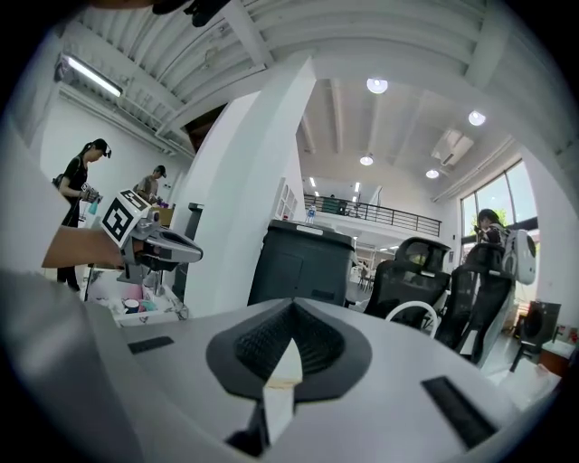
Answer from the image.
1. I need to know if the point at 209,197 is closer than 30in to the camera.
yes
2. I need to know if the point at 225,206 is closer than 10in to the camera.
no
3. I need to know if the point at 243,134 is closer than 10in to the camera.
no
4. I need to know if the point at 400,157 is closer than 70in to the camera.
no
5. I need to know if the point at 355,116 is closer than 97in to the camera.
no
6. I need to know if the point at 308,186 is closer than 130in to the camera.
no
